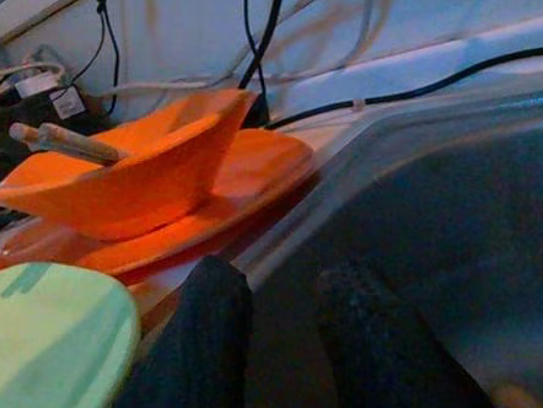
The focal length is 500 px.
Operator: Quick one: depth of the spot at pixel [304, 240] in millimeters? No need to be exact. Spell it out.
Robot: Two hundred sixty-five millimetres.
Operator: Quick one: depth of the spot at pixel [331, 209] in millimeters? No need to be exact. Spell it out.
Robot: Two hundred eighty-eight millimetres.
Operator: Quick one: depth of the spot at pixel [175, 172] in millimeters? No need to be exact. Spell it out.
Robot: Two hundred eighty-two millimetres.
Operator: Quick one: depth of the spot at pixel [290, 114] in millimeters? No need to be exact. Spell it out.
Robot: Five hundred six millimetres.
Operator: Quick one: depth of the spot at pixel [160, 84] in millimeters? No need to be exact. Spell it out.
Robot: Five hundred eighty-five millimetres.
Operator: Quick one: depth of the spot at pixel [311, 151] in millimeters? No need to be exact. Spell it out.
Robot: Three hundred thirty-six millimetres.
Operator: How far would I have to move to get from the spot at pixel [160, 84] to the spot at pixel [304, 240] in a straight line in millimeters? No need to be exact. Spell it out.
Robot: Three hundred eighty-eight millimetres.
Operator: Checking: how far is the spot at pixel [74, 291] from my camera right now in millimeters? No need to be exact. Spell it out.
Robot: Two hundred twenty-one millimetres.
